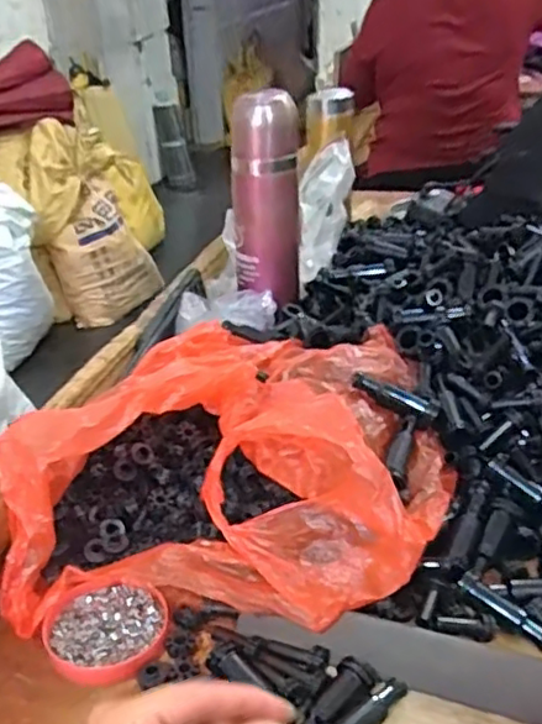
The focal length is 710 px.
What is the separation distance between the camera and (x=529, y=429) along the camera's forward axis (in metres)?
0.549

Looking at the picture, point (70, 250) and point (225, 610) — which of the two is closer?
point (225, 610)

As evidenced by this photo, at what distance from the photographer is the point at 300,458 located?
0.505 meters

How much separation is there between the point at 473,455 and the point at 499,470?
2.5cm

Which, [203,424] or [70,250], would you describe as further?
[70,250]

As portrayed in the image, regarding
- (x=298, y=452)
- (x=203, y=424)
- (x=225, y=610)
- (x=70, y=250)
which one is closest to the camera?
(x=225, y=610)

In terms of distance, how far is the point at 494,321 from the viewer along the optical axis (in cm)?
60.4

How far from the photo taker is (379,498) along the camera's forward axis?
17.23 inches

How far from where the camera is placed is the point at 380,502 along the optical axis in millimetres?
437

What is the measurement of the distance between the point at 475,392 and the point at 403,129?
1.579 meters

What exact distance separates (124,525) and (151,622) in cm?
8.8

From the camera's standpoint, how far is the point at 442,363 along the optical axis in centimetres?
58.5

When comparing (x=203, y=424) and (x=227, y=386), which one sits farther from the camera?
(x=203, y=424)

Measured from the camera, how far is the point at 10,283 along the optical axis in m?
2.530

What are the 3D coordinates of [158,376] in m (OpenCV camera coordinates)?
(-0.077, 0.014, 0.492)

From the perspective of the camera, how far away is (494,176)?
82.8cm

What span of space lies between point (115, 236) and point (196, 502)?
2423 mm

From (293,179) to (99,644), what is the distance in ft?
1.578

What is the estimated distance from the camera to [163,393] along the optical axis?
478 millimetres

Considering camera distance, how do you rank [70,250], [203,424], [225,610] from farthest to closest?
[70,250] → [203,424] → [225,610]

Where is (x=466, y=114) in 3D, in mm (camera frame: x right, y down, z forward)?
(477, -575, 1970)

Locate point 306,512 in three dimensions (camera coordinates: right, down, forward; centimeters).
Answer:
(2.4, 10.1, 46.0)
